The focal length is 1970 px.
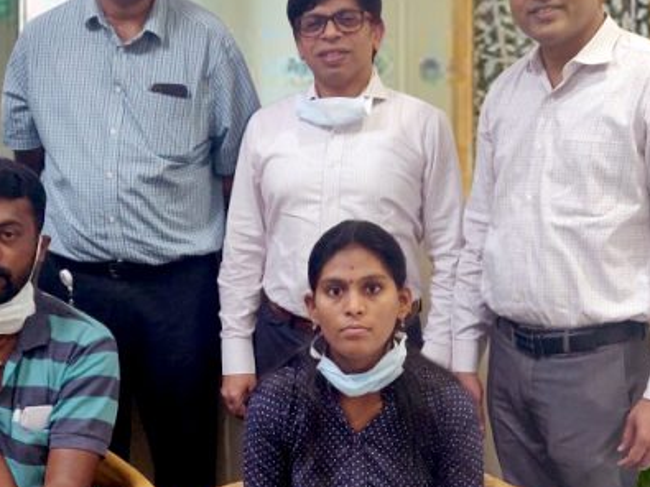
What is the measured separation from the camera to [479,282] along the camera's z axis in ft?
12.2

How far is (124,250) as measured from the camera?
395cm

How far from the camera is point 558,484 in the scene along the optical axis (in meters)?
3.62

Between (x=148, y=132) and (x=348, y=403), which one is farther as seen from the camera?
(x=148, y=132)

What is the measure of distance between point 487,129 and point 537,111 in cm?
18

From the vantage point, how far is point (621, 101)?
353 cm

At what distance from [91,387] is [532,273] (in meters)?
0.83

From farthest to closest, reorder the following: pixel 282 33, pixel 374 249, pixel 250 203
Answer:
1. pixel 282 33
2. pixel 250 203
3. pixel 374 249

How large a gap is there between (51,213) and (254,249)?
18.1 inches

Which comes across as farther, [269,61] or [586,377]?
[269,61]

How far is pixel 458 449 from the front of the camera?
122 inches

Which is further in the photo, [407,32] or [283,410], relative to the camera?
[407,32]

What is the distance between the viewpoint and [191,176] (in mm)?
4031

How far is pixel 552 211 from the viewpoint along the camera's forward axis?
3542 millimetres

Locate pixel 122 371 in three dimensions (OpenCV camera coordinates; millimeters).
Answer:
(-407, 257, 3953)

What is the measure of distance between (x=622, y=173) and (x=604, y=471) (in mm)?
531

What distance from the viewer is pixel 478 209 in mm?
3753

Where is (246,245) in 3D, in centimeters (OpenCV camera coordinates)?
(-16, 0, 390)

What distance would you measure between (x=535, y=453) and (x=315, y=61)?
2.80ft

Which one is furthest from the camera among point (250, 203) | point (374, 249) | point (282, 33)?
point (282, 33)

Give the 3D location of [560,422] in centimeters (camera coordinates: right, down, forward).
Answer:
(42, 32, 355)

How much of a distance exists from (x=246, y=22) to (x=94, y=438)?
8881 mm

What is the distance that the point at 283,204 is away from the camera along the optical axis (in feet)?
12.6
